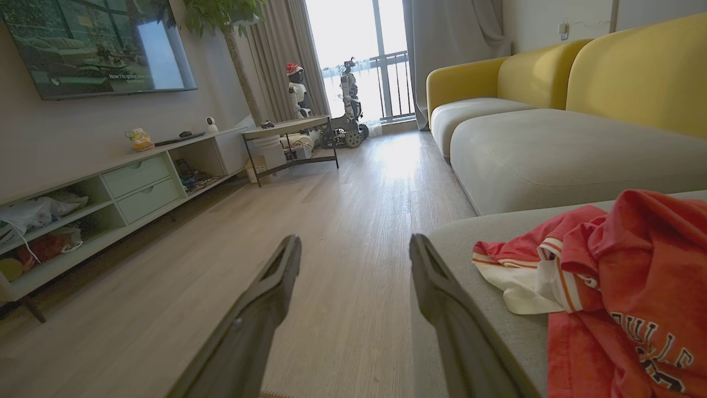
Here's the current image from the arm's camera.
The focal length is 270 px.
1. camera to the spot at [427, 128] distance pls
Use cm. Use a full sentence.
Along the camera's viewing axis, the spot at [427, 128] is 344.3 cm out.
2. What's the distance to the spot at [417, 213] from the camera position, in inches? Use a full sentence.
The spot at [417, 213] lies at roughly 52.6 in from the camera.
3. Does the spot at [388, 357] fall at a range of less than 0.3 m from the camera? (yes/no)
No
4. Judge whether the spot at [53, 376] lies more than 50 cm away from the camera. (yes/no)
Yes
